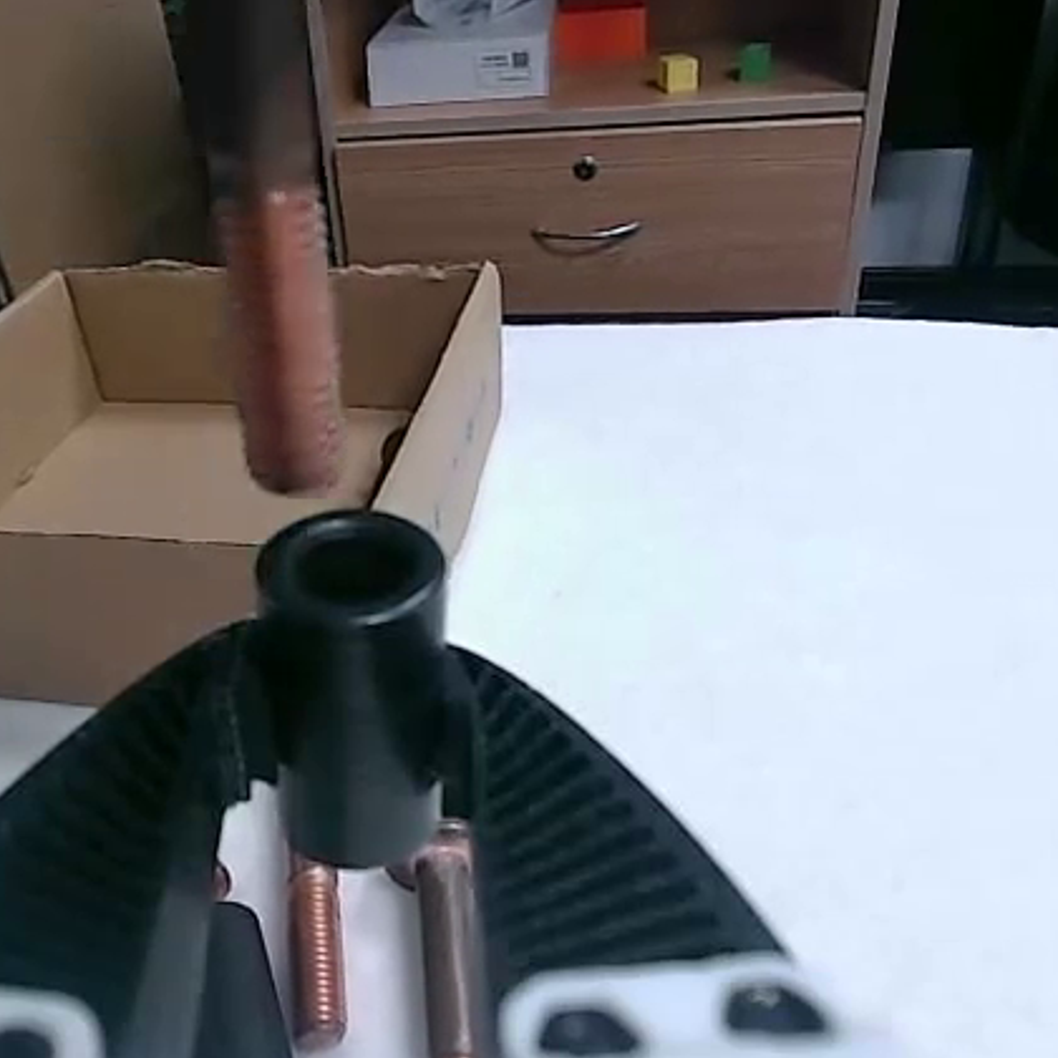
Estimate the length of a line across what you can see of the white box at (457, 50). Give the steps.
True size: about 18.0 cm
Edges: (368, 57), (549, 44)
Size in the image = sqrt((549 - 368)^2 + (57 - 44)^2) = 181 px
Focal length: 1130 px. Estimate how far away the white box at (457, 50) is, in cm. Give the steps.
Depth = focal length * true size / size in the image = 1130 * 18.0 / 181 = 112.4 cm
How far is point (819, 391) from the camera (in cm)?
37.3
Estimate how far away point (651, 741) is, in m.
0.249
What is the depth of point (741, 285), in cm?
113.1
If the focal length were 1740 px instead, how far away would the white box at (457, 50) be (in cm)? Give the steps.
Depth = focal length * true size / size in the image = 1740 * 18.0 / 181 = 173.0 cm
